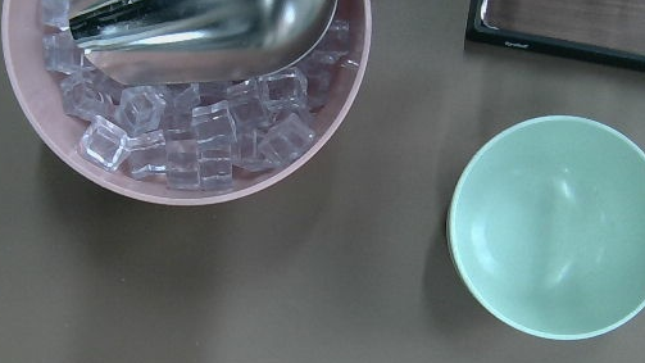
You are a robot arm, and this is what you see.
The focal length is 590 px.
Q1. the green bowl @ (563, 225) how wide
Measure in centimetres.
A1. 13.4

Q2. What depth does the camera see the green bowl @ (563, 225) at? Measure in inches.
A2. 15.7

